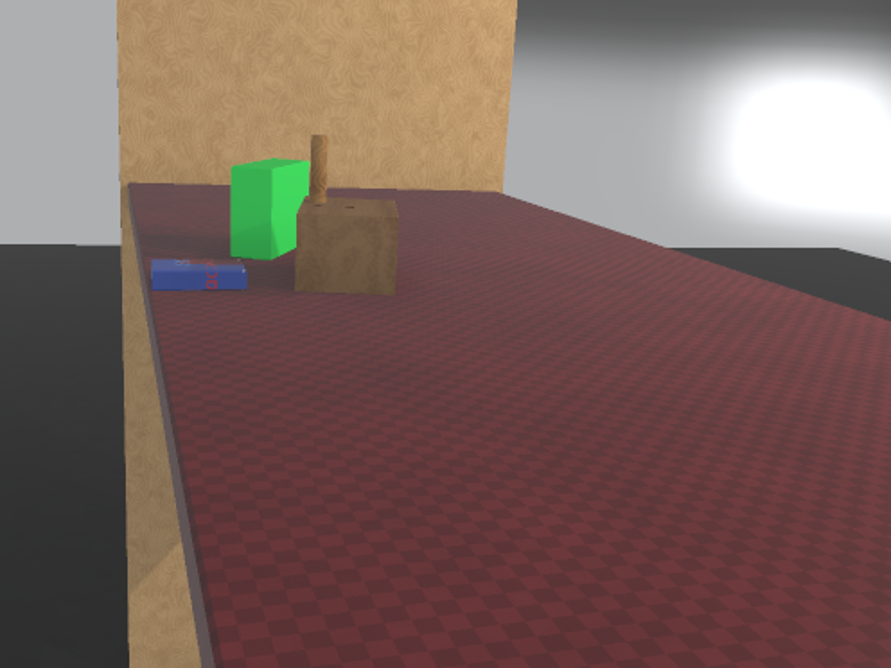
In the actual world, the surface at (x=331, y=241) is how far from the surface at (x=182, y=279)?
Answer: ~11 centimetres.
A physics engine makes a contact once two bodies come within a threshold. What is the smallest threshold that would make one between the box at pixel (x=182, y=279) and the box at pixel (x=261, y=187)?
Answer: ~8 centimetres.
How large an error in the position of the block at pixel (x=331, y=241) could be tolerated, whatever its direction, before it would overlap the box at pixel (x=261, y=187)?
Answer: ~3 centimetres.
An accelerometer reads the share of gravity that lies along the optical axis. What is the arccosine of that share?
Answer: ~75 deg.
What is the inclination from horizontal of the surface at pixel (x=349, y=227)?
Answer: ~90 deg.
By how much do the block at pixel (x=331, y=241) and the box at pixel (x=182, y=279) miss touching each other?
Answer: ~3 centimetres.
